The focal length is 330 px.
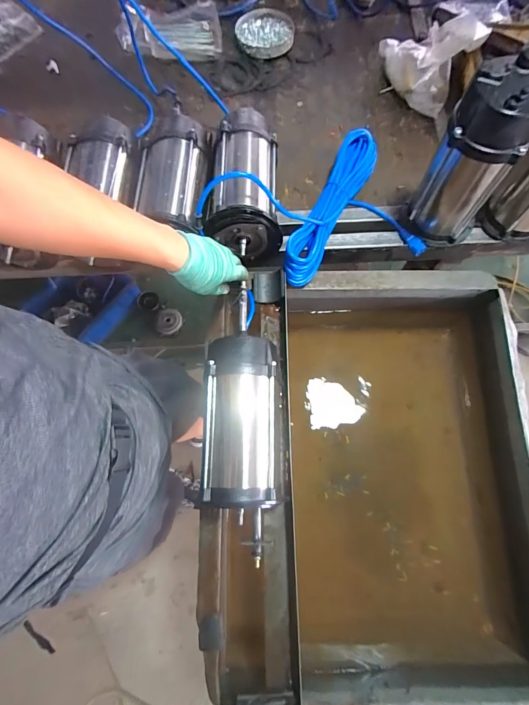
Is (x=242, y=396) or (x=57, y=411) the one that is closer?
(x=57, y=411)

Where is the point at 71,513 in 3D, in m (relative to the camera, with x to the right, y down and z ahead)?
(-0.179, 0.153, 0.294)

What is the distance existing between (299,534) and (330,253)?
602 mm

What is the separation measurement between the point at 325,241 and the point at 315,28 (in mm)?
603

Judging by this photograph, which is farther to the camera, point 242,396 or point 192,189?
point 192,189

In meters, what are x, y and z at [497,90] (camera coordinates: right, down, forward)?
(0.314, -0.346, 0.470)

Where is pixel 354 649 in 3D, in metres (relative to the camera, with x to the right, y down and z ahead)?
(0.175, 0.580, 0.571)

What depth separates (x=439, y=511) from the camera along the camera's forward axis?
69.2 cm

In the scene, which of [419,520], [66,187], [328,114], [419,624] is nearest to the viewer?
[66,187]

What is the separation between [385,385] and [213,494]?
540 millimetres

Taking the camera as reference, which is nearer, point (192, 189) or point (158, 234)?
point (158, 234)

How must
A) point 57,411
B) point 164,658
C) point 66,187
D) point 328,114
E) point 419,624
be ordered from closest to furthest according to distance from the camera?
1. point 57,411
2. point 66,187
3. point 419,624
4. point 328,114
5. point 164,658

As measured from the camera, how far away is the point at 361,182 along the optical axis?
27.96 inches

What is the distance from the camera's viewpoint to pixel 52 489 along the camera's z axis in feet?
0.907

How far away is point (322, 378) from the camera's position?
83.8cm

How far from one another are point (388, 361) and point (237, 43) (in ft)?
2.754

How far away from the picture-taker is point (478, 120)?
1.592ft

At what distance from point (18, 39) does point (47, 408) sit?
105.8cm

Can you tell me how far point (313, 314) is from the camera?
0.751 m

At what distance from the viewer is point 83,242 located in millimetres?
404

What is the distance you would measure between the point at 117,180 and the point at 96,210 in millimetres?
282

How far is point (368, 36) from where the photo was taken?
863 mm

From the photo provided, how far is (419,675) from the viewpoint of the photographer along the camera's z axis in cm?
49.5
